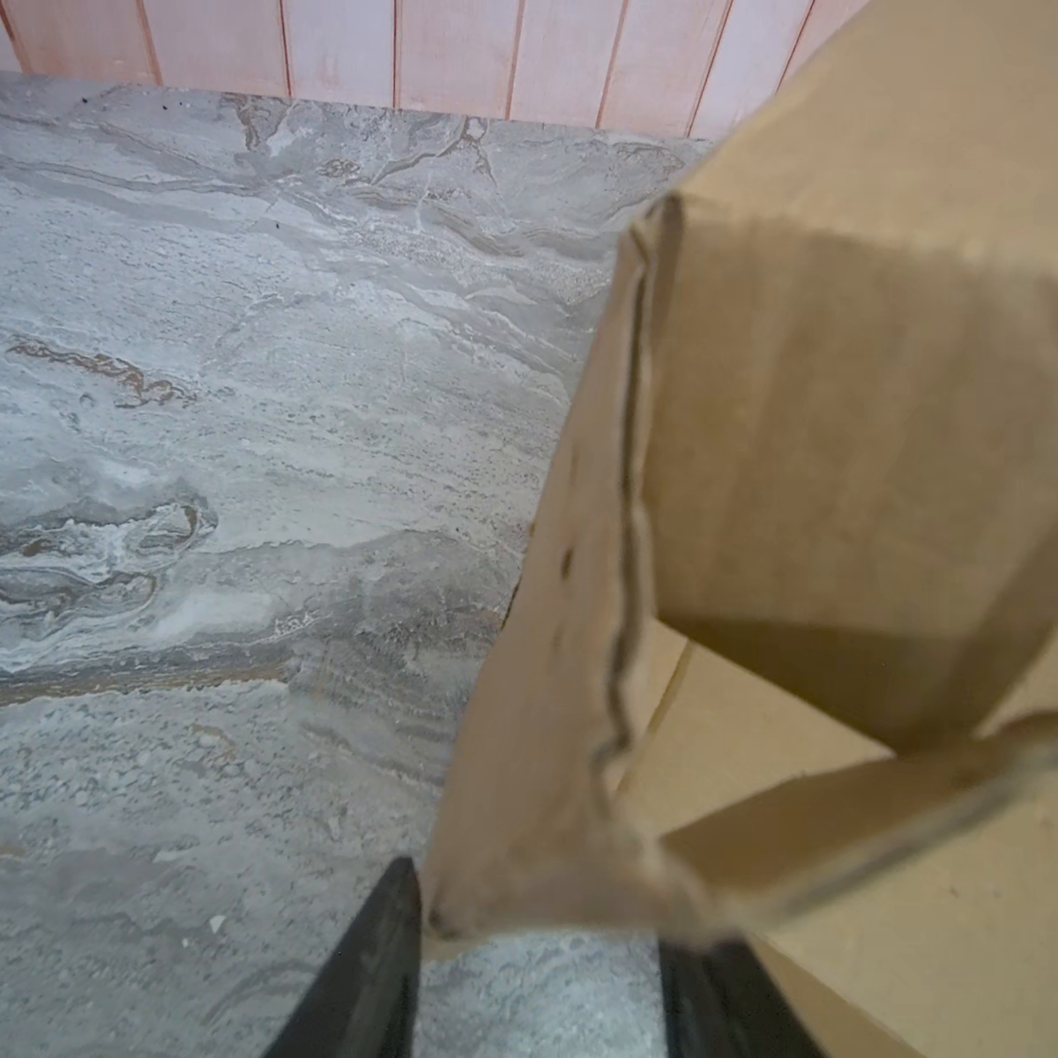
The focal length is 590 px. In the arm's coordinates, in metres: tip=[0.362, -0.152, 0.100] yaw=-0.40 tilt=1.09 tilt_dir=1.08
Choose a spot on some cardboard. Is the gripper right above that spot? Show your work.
Cardboard: at (944, 317)
Spot straight below the gripper: (470, 935)
Offset right in the picture ≈ 0.020 m
Offset up in the picture ≈ 0.030 m
Picture right, in the arm's axes = (cos(yaw), sin(yaw)) = (cos(-0.40), sin(-0.40)) = (0.921, -0.389)
Picture up, in the arm's axes = (-sin(yaw), cos(yaw)) = (0.389, 0.921)
Move = offset right × picture right + offset up × picture up = 0.020 × (0.921, -0.389) + 0.030 × (0.389, 0.921) = (0.030, 0.020) m
New position = tip + move = (0.362, -0.152) + (0.030, 0.020) = (0.392, -0.132) m
Distance to move = √(0.030² + 0.020²) = 0.036 m
Lined up (within 0.02 m)? 0.036 ≥ 0.02, so no
